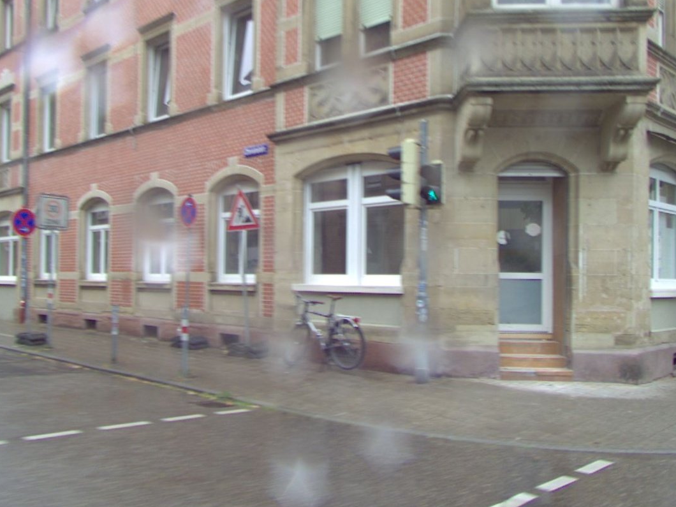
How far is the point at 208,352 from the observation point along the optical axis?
37.7ft

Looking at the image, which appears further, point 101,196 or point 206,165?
point 101,196

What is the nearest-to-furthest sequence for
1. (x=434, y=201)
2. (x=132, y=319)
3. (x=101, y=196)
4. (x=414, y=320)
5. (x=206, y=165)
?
1. (x=434, y=201)
2. (x=414, y=320)
3. (x=206, y=165)
4. (x=132, y=319)
5. (x=101, y=196)

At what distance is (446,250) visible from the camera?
9130mm

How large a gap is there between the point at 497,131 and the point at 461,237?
1.52 meters

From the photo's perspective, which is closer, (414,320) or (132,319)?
(414,320)

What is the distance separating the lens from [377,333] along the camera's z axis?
385 inches

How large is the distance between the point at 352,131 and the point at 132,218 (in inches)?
261

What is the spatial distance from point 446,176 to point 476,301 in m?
1.77

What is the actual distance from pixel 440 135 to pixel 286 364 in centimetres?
416

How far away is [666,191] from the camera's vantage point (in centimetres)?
1186

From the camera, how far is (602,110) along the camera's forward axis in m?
9.10

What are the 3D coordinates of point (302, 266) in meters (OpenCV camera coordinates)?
(-0.62, 0.21, 10.92)

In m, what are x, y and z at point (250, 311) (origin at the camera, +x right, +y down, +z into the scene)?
(-1.66, 1.04, 11.73)

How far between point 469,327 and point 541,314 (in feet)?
4.68

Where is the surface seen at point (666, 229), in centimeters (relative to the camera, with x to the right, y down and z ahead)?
(568, -40, 1167)

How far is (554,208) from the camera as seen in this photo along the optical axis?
9933 mm

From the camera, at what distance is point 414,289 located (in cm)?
941

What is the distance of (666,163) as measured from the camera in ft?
35.4

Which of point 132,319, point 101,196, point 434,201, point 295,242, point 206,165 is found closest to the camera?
point 434,201

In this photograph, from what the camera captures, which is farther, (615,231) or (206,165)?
(206,165)

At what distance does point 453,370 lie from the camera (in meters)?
9.02

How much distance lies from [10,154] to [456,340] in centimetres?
1531
